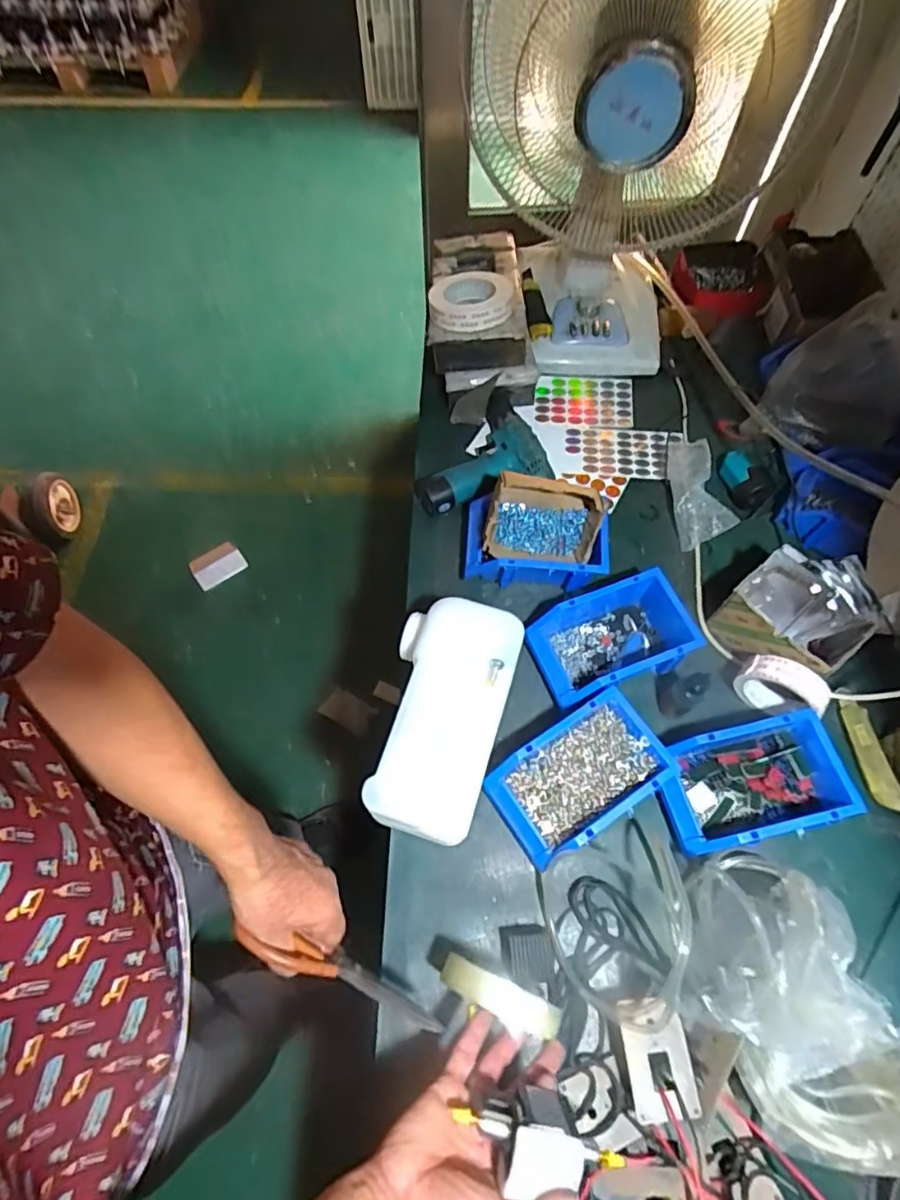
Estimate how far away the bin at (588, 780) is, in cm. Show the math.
Edge pixels: (507, 828), (649, 729)
Physical span ~ 19.3 cm
Apparent span = sqrt((649 - 507)**2 + (828 - 729)**2) = 173 px
Focal length ~ 590 px
Distance = focal length * physical span / apparent span = 590 * 19.3 / 173 = 65.8 cm
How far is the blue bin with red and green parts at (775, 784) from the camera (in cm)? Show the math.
Edge pixels: (663, 806), (841, 759)
Physical span ~ 20.2 cm
Apparent span = sqrt((841 - 663)**2 + (806 - 759)**2) = 184 px
Distance = focal length * physical span / apparent span = 590 * 20.2 / 184 = 64.8 cm
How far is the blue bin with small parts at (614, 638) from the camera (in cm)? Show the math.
Edge pixels: (537, 668), (684, 606)
Physical span ~ 19.8 cm
Apparent span = sqrt((684 - 537)**2 + (668 - 606)**2) = 160 px
Distance = focal length * physical span / apparent span = 590 * 19.8 / 160 = 73.0 cm
